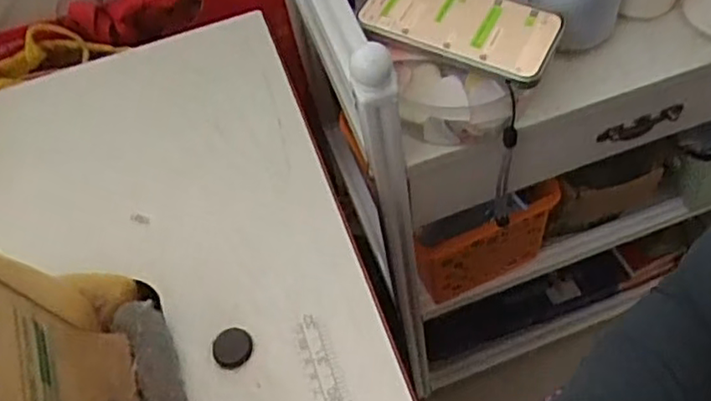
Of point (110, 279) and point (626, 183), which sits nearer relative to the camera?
point (110, 279)

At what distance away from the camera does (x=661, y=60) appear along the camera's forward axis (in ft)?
1.711

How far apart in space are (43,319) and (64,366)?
0.027 meters

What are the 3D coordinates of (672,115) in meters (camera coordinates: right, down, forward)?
(0.294, -0.079, 0.580)

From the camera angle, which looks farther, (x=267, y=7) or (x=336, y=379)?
(x=267, y=7)

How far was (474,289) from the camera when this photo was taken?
760 mm

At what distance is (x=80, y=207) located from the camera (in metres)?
0.462

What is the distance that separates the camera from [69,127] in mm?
496

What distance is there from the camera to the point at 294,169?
0.473m

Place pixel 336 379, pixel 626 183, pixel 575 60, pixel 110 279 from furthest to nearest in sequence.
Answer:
pixel 626 183
pixel 575 60
pixel 110 279
pixel 336 379

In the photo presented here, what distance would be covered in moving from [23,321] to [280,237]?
0.555 ft

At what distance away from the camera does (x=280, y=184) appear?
0.467 m

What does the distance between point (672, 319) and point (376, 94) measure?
0.744 ft

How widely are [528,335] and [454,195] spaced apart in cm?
54.1

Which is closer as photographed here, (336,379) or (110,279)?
(336,379)

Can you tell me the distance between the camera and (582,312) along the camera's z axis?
40.33 inches

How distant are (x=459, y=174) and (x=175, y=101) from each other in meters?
0.231

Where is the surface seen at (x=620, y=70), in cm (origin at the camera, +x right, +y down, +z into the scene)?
(22.1, -10.8, 52.5)

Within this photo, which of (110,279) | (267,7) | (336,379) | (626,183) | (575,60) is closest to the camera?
(336,379)

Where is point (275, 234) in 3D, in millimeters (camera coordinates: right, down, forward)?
(-55, 24, 451)

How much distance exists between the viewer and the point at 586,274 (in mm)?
1002

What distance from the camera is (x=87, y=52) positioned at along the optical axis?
2.319ft

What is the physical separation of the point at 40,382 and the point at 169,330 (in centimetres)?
10.4
